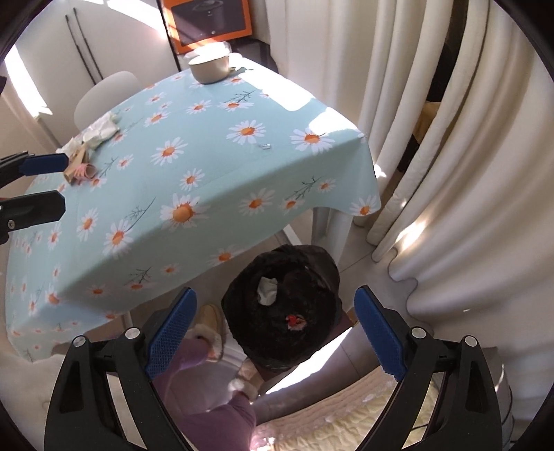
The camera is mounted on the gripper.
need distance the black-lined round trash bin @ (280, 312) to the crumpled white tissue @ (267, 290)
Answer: 2.9 inches
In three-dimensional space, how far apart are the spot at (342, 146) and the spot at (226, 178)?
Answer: 6.7 inches
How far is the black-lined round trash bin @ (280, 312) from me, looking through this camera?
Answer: 21.9 inches
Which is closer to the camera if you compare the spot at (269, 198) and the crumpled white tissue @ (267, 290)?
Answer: the spot at (269, 198)
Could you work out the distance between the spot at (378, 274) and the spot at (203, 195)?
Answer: 35.2 inches
